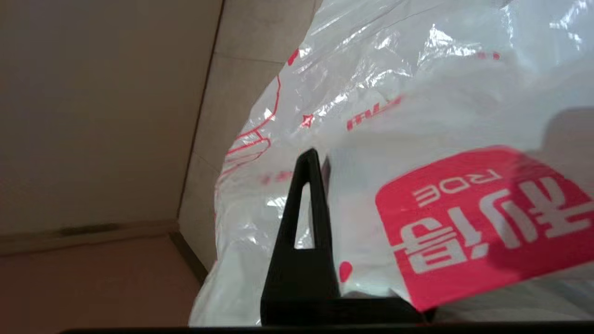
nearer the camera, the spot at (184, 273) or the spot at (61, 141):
the spot at (61, 141)
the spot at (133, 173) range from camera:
86.7 cm
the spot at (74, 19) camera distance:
65.2 cm
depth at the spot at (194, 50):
82.2 cm
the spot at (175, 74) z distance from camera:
82.0 cm
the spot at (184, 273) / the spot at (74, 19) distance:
70.6 cm
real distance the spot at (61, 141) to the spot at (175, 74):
32.4 cm
